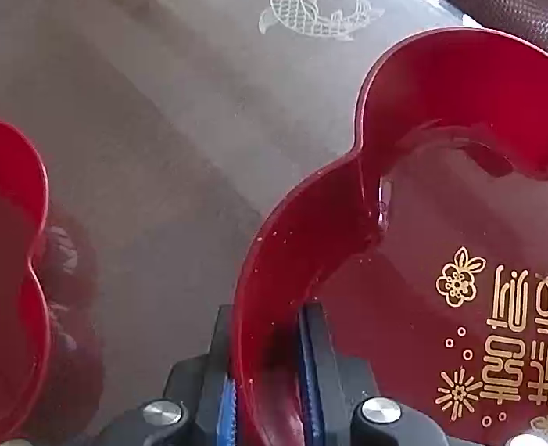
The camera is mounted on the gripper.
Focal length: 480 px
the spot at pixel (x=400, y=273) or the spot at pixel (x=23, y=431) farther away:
The spot at pixel (x=23, y=431).
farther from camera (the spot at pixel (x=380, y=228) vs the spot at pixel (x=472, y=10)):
The spot at pixel (x=472, y=10).
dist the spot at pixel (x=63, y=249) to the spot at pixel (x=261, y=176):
101 mm.
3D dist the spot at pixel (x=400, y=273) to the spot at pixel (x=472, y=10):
405 mm.
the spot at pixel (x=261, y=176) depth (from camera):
233 mm.
